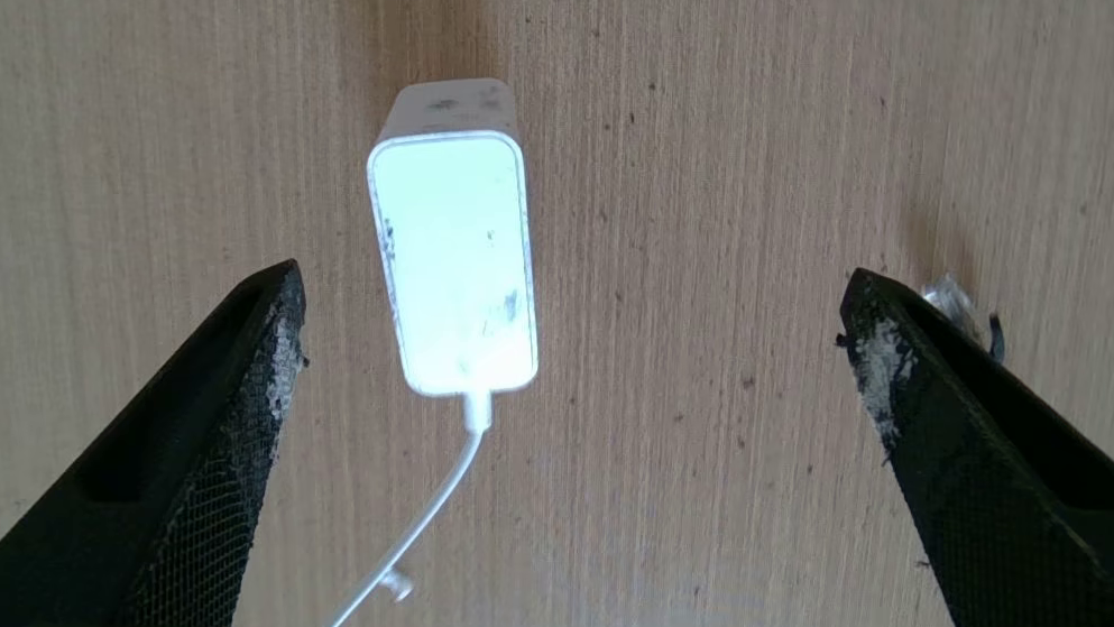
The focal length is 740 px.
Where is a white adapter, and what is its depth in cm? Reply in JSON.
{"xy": [445, 160], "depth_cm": 12.9}
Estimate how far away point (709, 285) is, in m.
0.201
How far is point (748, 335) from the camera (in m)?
0.203
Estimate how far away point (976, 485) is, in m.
0.082
